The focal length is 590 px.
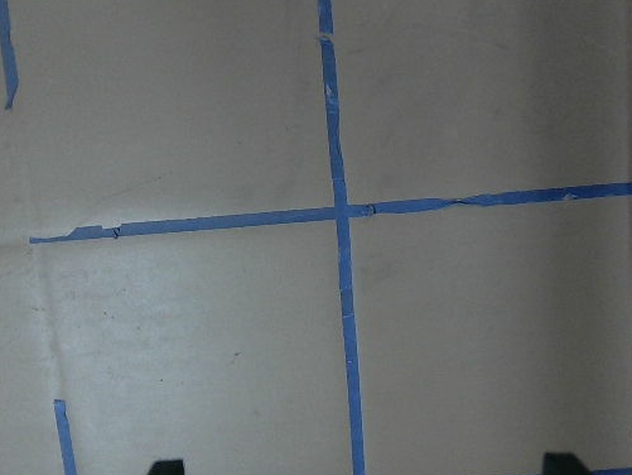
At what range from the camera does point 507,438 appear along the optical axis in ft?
1.604

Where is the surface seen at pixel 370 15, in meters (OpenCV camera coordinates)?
(0.041, -0.166, 0.446)

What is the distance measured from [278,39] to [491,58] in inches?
6.38

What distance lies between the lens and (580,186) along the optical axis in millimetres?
461

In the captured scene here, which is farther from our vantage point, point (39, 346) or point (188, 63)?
point (39, 346)

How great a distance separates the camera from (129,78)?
1.491ft

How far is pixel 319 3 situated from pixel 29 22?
22.0 centimetres

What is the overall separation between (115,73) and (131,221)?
0.373 ft

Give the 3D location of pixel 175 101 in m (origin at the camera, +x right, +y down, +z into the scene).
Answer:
(-0.108, -0.104, 0.456)

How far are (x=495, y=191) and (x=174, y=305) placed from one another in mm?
272

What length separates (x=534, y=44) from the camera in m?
0.448

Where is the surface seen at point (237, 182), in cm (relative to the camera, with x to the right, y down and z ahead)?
(-6.2, -4.3, 46.4)

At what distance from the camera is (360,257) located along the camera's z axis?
47.0 centimetres

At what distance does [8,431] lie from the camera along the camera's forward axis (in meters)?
0.493

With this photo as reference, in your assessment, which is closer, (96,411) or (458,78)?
(458,78)

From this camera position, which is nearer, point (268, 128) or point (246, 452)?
point (268, 128)

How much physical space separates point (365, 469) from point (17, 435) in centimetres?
29.8

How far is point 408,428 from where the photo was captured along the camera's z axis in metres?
0.489

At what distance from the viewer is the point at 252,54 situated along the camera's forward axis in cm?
45.1

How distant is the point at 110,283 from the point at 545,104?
371 mm

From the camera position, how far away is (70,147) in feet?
1.515
